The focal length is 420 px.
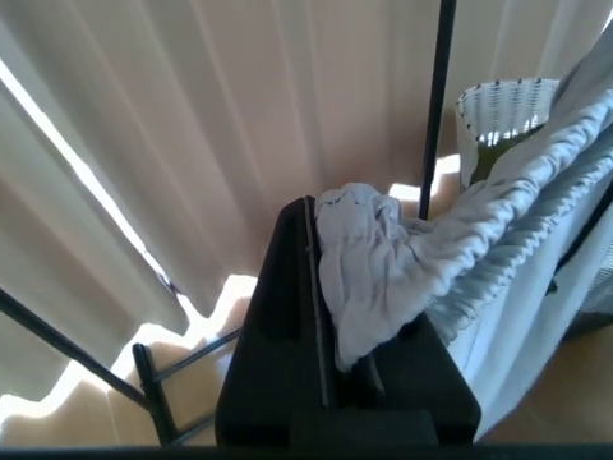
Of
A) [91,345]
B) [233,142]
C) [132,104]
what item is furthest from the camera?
[91,345]

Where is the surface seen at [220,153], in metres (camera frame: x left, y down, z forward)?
(0.169, -0.148, 0.802)

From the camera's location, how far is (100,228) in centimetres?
76.5

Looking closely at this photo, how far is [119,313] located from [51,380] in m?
0.251

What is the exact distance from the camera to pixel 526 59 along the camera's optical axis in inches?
43.67

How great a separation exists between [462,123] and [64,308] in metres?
0.892

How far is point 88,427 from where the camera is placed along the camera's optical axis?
3.171 ft

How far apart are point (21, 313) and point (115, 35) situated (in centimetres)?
41.9

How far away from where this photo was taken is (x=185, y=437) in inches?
36.47

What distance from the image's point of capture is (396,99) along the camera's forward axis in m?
0.956

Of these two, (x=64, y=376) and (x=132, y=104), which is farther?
(x=64, y=376)

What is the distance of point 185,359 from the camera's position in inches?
41.06

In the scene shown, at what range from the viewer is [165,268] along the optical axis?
3.017 feet

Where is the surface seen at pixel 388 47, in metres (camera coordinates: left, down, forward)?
(-0.165, -0.368, 0.844)

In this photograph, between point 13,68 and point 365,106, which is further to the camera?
point 365,106

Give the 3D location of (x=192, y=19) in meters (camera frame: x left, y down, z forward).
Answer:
(0.173, -0.317, 0.616)

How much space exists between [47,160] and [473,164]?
0.715 meters

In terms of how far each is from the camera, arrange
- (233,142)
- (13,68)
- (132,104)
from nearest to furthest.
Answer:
(13,68) < (132,104) < (233,142)

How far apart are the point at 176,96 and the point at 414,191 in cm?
79.0

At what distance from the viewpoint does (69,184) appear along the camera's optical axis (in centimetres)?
67.7

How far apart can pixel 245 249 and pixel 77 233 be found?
38.8 cm

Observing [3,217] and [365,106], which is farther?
[365,106]

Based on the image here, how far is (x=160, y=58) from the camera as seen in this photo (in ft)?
2.029
